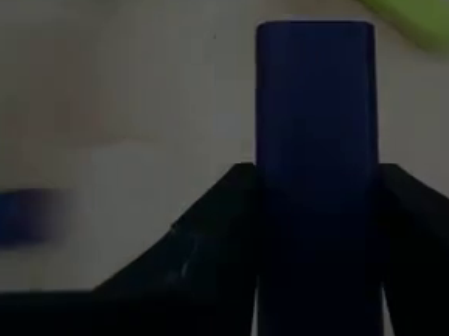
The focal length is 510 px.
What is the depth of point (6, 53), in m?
0.29
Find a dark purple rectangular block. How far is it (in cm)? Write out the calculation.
Pixel: (316, 150)
Opposite edges: (262, 199), (377, 196)
Apparent span = sqrt((377 - 262)^2 + (199 - 196)^2) = 115 px
Real span ≈ 2.1 cm
Distance from the camera = focal length * real span / apparent span = 510 * 2.1 / 115 = 9.3 cm
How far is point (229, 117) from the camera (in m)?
0.26
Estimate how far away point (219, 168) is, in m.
0.24
